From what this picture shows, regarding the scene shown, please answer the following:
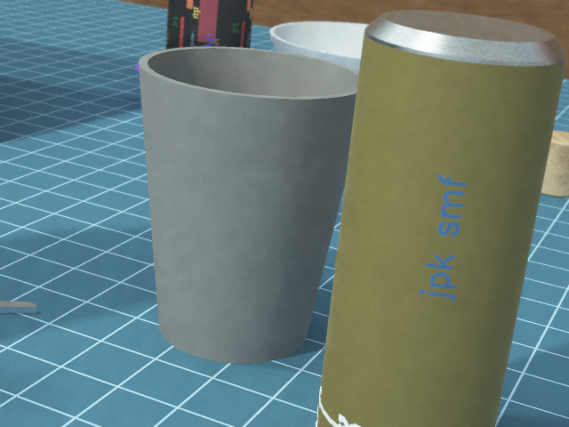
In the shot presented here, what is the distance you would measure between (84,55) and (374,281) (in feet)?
1.999

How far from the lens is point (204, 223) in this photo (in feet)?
1.075

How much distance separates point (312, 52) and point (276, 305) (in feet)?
1.263

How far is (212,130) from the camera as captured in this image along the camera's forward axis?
0.312m

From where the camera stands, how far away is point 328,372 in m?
0.284

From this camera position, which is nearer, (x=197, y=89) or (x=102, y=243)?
(x=197, y=89)

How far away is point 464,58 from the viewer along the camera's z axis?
9.23 inches

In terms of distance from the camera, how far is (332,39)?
82.6cm

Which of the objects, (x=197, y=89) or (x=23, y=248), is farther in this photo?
(x=23, y=248)

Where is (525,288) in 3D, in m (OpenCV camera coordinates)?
(0.108, 0.034, 0.441)

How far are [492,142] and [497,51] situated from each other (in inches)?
0.88

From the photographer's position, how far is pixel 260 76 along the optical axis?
0.380 m

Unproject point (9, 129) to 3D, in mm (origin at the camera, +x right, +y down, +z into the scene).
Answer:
(-167, -51, 597)

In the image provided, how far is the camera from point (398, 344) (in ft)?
0.859

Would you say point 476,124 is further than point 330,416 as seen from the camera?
No

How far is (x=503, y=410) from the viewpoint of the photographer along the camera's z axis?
0.338m

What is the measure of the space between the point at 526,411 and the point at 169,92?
16.3 cm
